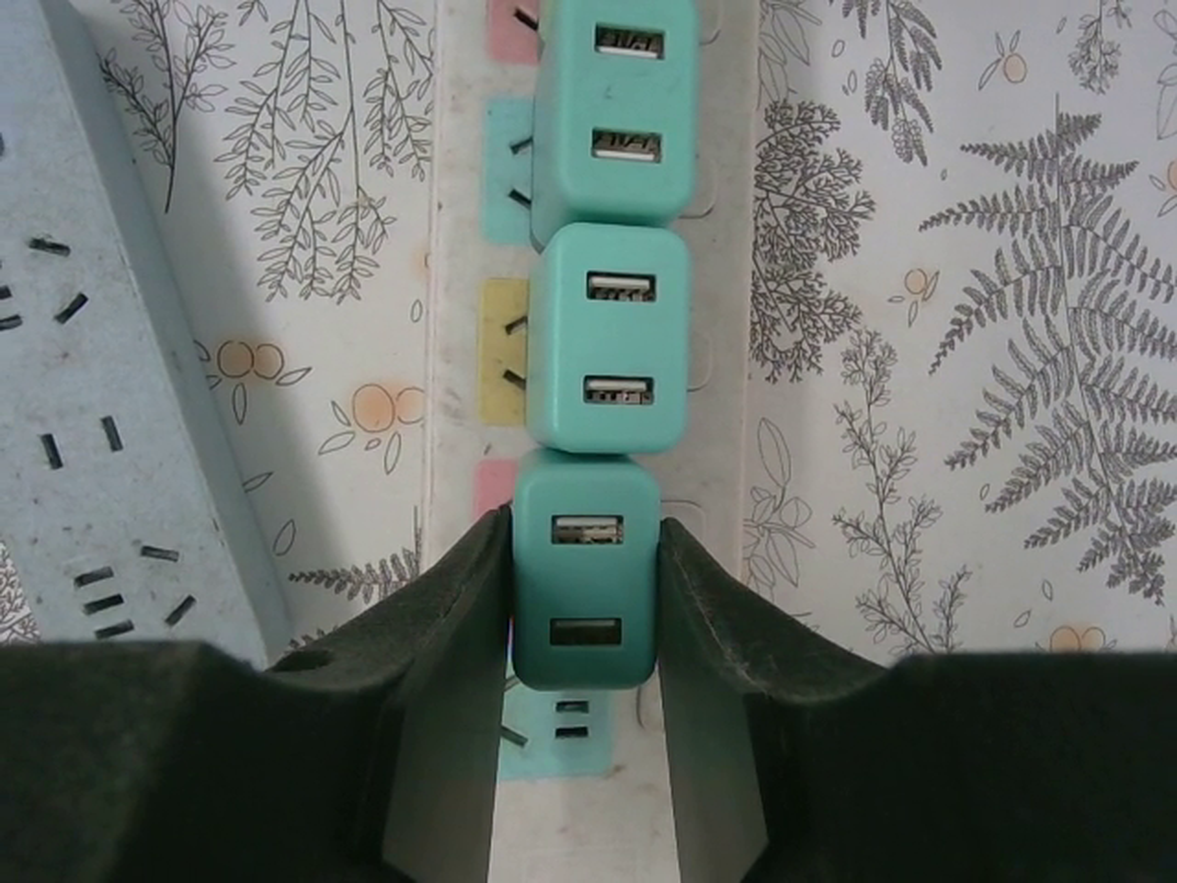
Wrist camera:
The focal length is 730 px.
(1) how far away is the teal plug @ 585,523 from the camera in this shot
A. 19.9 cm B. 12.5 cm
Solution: B. 12.5 cm
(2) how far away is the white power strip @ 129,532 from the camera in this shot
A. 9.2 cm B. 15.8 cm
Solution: B. 15.8 cm
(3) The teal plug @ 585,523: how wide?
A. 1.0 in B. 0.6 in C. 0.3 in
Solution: A. 1.0 in
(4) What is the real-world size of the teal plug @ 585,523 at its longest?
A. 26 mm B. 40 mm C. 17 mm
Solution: B. 40 mm
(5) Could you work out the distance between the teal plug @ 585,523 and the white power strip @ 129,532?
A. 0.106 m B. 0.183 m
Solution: A. 0.106 m
